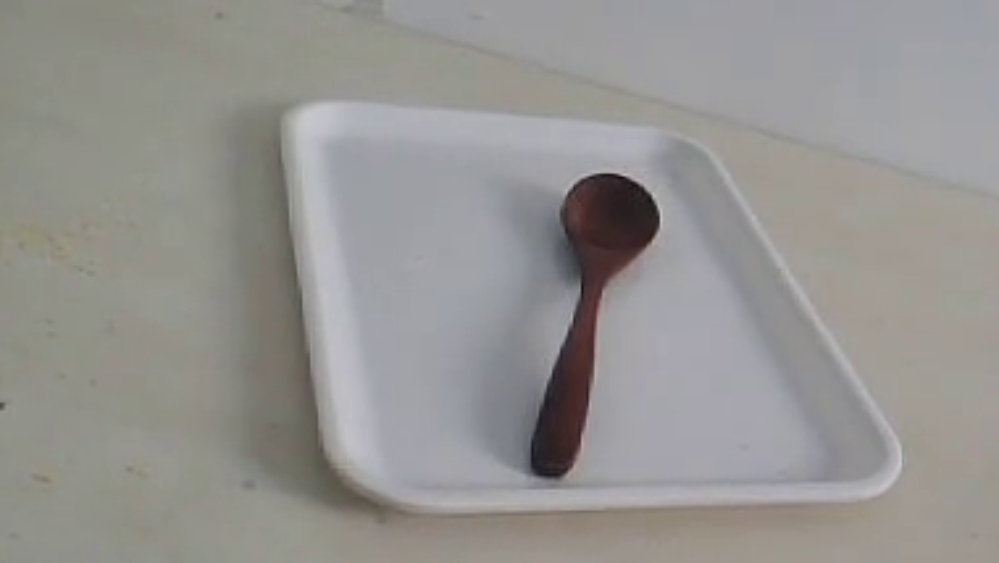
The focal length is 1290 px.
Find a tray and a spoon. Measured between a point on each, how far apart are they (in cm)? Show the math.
Tray: pixel (435, 259), depth: about 49.6 cm
Spoon: pixel (611, 219), depth: about 51.8 cm
Difference in the image plane: about 6.9 cm
Depth difference = 51.8 - 49.6 = 2.2 cm
Distance = sqrt(difference in the image plane^2 + depth difference^2) = sqrt(6.9^2 + 2.2^2) = 7.2 cm
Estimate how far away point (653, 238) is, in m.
0.518
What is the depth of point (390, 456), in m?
0.400
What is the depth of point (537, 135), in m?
0.591
